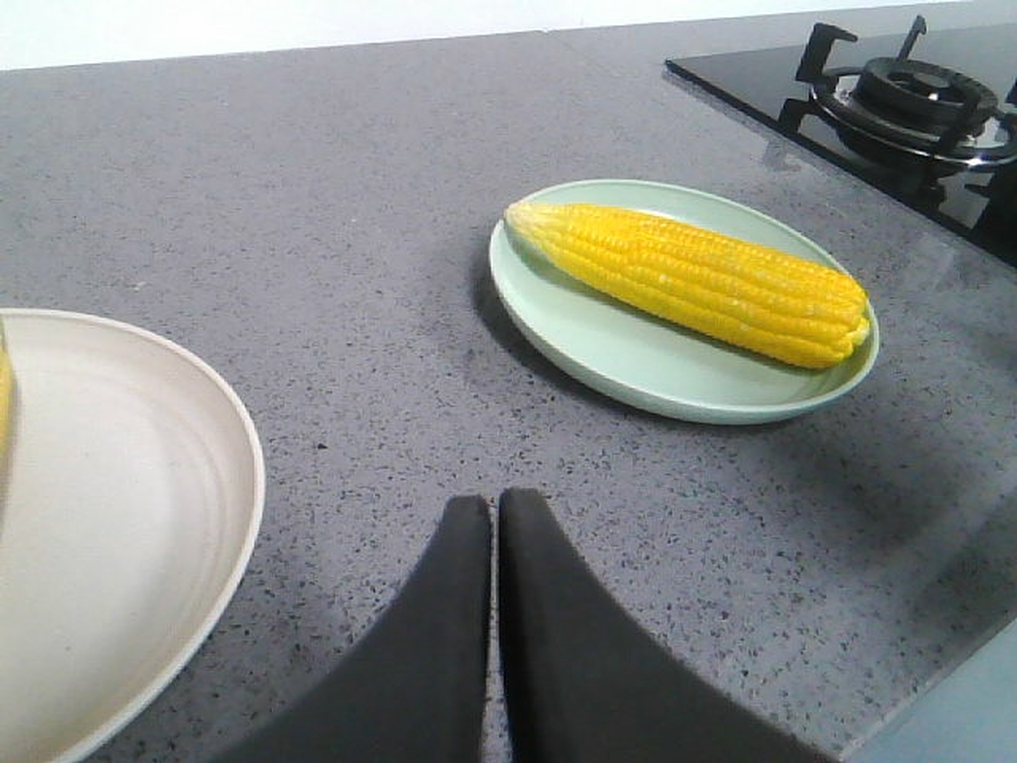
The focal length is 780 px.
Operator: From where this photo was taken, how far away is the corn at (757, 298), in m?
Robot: about 0.364 metres
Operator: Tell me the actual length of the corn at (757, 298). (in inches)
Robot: about 7.2 inches
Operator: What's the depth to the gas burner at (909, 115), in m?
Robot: about 0.604 metres
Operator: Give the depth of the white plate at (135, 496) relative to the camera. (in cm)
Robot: about 26.7 centimetres
